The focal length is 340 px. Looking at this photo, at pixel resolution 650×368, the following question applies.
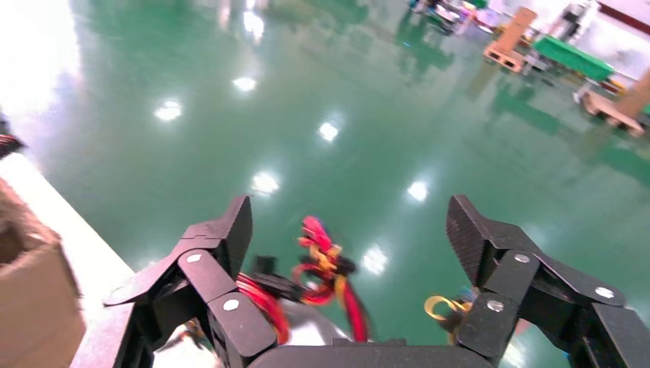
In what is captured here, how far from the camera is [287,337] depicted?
0.269m

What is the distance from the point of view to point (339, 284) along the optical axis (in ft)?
0.998

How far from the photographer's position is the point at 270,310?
271 millimetres

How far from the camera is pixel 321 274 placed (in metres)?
0.313
